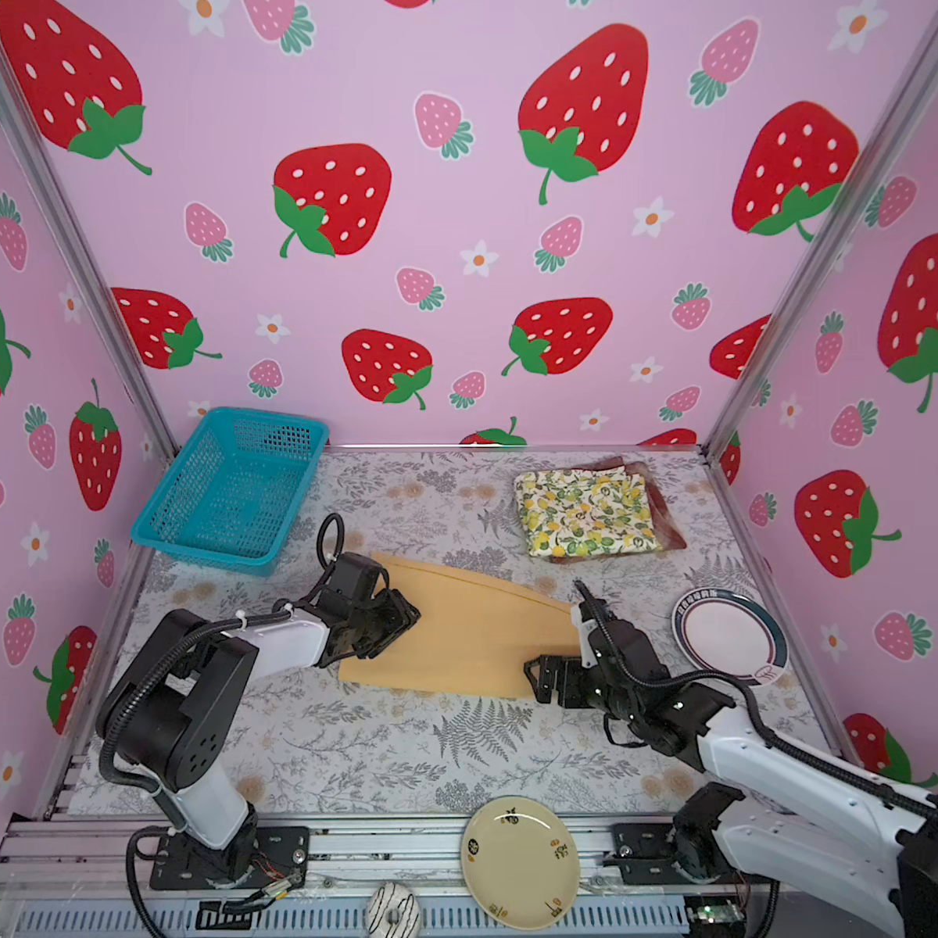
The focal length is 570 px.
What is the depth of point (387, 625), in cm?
85.5
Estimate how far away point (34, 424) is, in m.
0.832
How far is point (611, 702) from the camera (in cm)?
70.8
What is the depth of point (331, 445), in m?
1.278
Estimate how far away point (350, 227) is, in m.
0.915
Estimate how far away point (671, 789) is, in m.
0.813
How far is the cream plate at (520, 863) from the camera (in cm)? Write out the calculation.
Physical size ~ 15.7 cm
Edge pixels: (460, 863), (581, 863)
Size in pixels = 581 - 460 = 121 px
Distance from the camera = focal length * physical size / size in pixels = 570 * 15.7 / 121 = 74.0 cm
